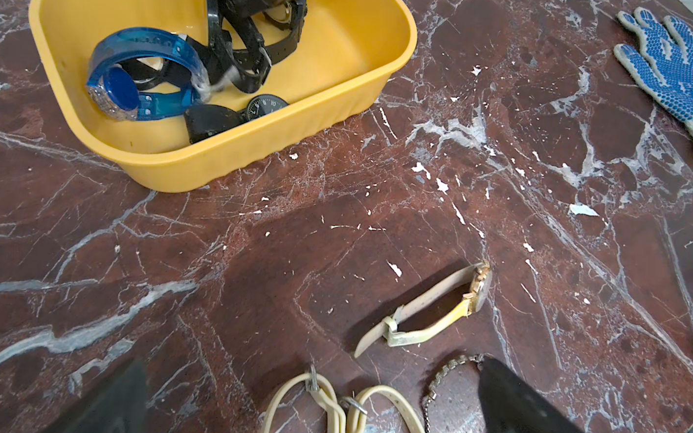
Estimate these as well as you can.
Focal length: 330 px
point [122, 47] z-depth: 0.178 meters.
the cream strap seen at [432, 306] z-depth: 0.248 meters.
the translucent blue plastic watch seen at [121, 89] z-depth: 0.216 meters.
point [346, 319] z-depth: 0.229 meters.
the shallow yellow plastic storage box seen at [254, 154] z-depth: 0.228 meters.
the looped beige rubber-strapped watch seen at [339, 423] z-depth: 0.193 meters.
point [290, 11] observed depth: 0.261 meters.
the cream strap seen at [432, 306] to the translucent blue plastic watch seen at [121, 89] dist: 0.268 meters.
